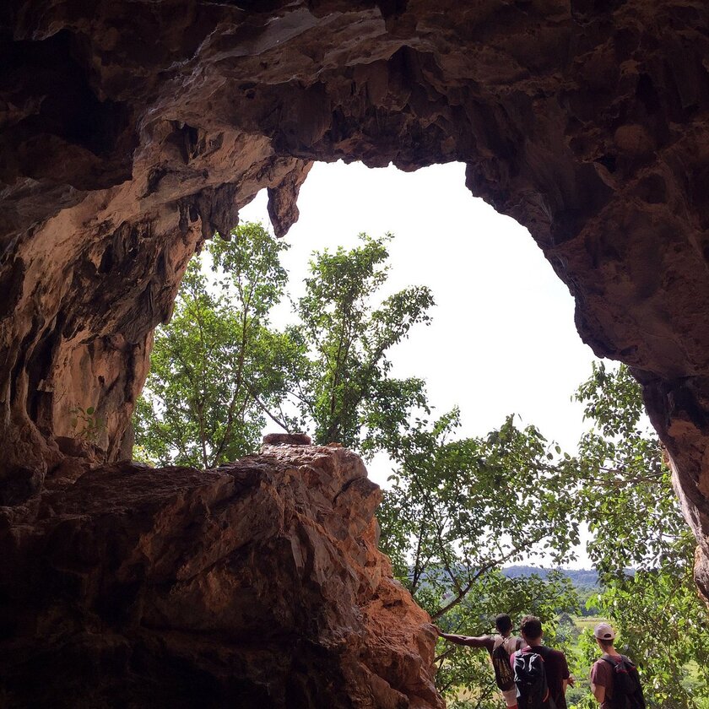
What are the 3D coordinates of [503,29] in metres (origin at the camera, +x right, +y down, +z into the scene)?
(1.67, -3.64, 5.93)

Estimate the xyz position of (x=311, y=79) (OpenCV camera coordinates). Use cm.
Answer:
(-60, -386, 743)

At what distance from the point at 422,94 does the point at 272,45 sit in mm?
2788

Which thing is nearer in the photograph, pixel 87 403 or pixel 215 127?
pixel 215 127

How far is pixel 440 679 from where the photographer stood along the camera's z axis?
12281 millimetres

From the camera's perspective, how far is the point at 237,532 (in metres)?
5.78

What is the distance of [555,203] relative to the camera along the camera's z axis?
311 inches

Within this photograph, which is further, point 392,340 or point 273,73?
point 392,340

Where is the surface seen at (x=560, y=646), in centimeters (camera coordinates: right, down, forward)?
(491, 693, 1256)

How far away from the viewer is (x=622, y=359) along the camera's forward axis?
862cm

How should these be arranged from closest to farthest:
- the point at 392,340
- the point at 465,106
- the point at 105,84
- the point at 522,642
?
the point at 105,84 < the point at 522,642 < the point at 465,106 < the point at 392,340

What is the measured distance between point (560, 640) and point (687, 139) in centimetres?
1223

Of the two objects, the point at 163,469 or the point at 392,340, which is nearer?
the point at 163,469

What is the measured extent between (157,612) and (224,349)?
1188 cm

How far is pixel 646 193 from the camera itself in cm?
677

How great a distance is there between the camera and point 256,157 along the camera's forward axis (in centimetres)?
1012

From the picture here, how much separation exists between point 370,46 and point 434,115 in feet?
5.45

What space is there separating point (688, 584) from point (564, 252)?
870cm

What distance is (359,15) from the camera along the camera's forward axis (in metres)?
6.02

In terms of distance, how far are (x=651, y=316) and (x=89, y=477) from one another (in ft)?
26.4

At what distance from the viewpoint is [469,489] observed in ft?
43.7

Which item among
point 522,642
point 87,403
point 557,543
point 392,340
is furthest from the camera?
point 392,340

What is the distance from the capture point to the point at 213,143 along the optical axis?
8.78m
